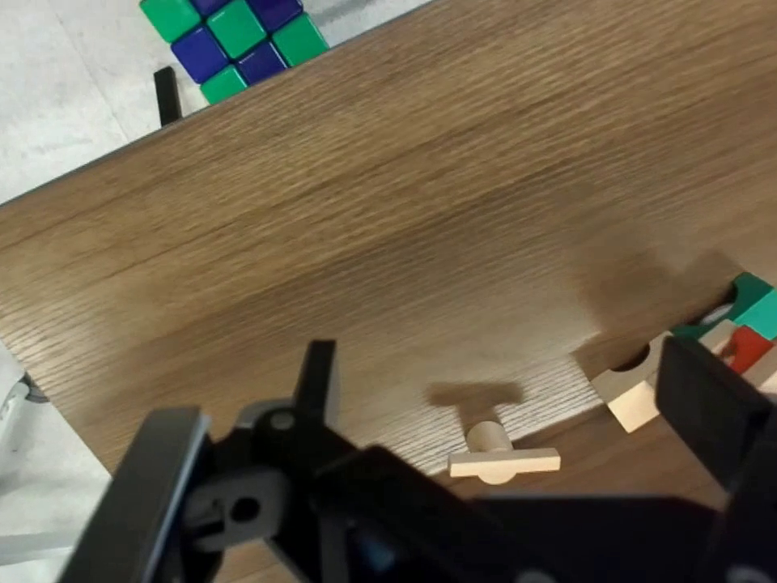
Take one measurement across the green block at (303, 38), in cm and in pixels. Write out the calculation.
Actual span ≈ 6.0 cm
Edge pixels: (280, 53), (318, 29)
Span in pixels = √((318 − 280)² + (53 − 29)²) = 45 px
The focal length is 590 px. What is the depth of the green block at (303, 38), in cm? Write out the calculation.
Depth = focal length × actual span ÷ span in pixels = 590 × 6.0 ÷ 45 = 78.7 cm
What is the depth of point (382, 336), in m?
0.379
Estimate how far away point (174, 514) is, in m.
0.088
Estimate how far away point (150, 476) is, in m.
0.094
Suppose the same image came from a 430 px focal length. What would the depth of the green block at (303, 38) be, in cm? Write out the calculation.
Depth = focal length × actual span ÷ span in pixels = 430 × 6.0 ÷ 45 = 57.3 cm
